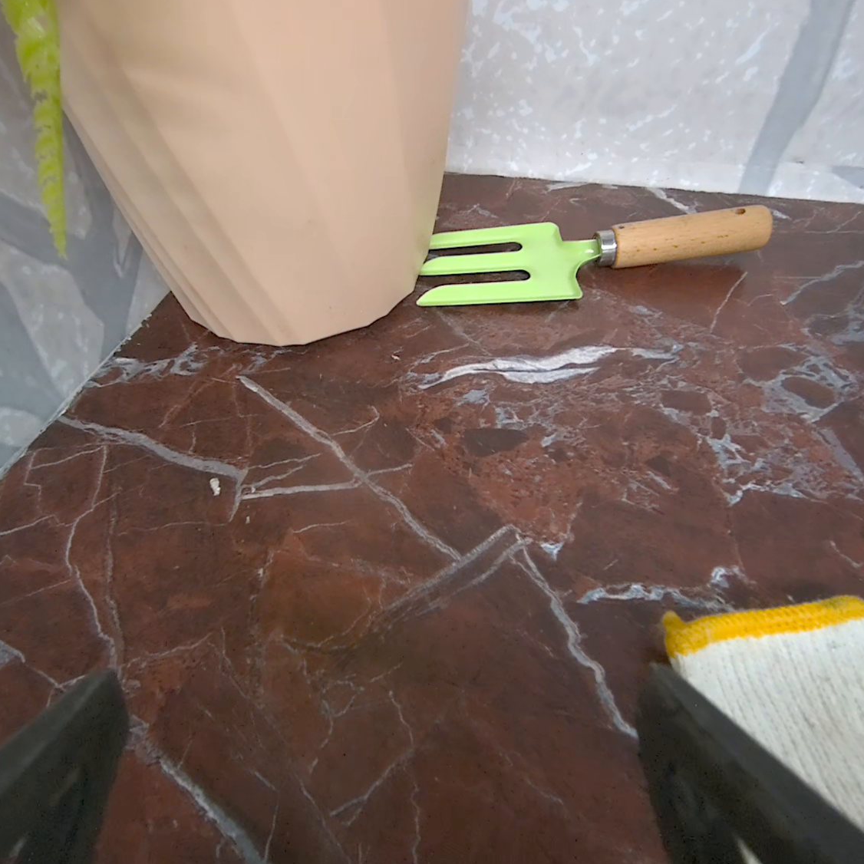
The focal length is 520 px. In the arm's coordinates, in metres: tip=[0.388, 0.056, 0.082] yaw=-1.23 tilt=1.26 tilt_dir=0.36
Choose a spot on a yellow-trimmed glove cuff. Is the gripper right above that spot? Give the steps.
Yellow-trimmed glove cuff: pixel (760, 624)
Going straight down, the gripper lands at: (394, 788)
Offset right in the picture ~ 0.112 m
Offset up in the picture ~ 0.035 m
Picture right, in the arm's axes = (cos(yaw), sin(yaw)) = (cos(-1.23), sin(-1.23)) = (0.334, -0.942)
Picture up, in the arm's axes = (-sin(yaw), cos(yaw)) = (0.942, 0.334)
Move = offset right * picture right + offset up * picture up = 0.112 * (0.334, -0.942) + 0.035 * (0.942, 0.334) = (0.070, -0.094) m
New position = tip + move = (0.388, 0.056) + (0.070, -0.094) = (0.458, -0.038) m
Distance to move = sqrt(0.070**2 + (-0.094)**2) = 0.117 m
Lined up (within 0.02 m)? 0.117 >= 0.02, so no
